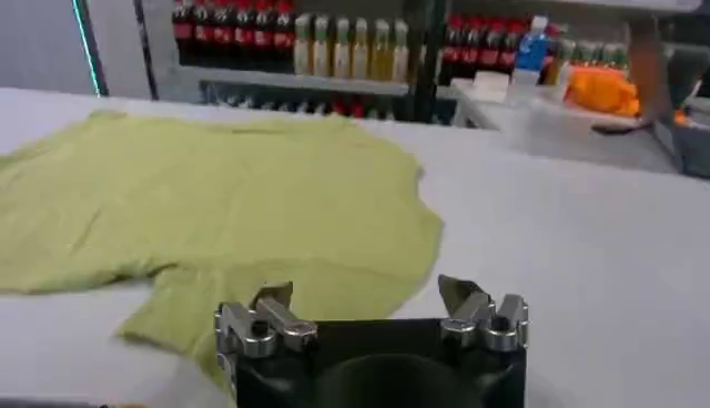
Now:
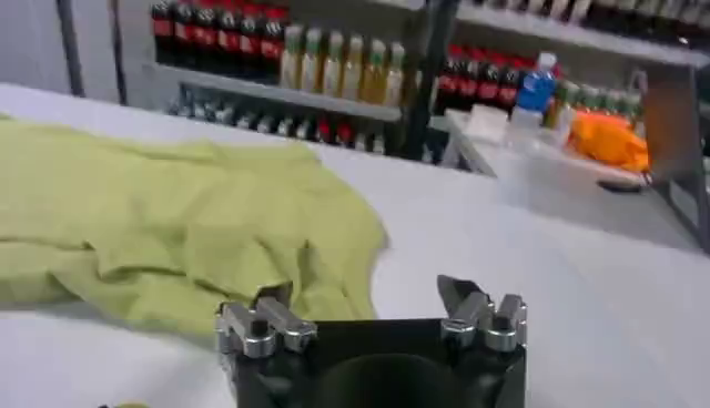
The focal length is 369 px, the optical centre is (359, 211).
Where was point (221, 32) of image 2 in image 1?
[237, 30]
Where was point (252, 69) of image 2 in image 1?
[268, 61]
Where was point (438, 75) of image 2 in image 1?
[441, 48]
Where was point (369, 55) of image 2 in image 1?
[375, 36]
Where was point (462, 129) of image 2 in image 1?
[467, 95]
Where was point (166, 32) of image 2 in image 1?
[187, 35]
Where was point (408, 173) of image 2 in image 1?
[427, 134]
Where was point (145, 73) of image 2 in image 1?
[173, 76]
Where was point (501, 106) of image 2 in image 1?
[502, 70]
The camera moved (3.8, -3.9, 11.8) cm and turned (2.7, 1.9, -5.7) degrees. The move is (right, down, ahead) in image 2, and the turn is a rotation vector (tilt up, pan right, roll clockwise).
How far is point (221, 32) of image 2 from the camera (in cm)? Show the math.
In image 1: (237, 30)
Lens distortion: small
Corrected for the turn = (237, 30) rotated by (-2.7, -1.9, 5.7) degrees = (244, 38)
Shift in x = 244 - 221 = 23 px
Pixels from centre = 244 - 359 = -115 px
Depth = (focal length * move right - pixels from centre * move ahead) / shift = (369 * 3.8 - (-115) * 11.8) / 23 = (1402.2 - (-1357)) / 23 = 2759.2 / 23 = 120.0 cm
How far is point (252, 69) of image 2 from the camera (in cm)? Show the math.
In image 1: (268, 61)
Lens distortion: small
Corrected for the turn = (268, 61) rotated by (-2.7, -1.9, 5.7) degrees = (271, 71)
Shift in x = 271 - 252 = 19 px
Pixels from centre = 271 - 359 = -88 px
Depth = (focal length * move right - pixels from centre * move ahead) / shift = (369 * 3.8 - (-88) * 11.8) / 19 = (1402.2 - (-1038.4)) / 19 = 2440.6 / 19 = 128.5 cm
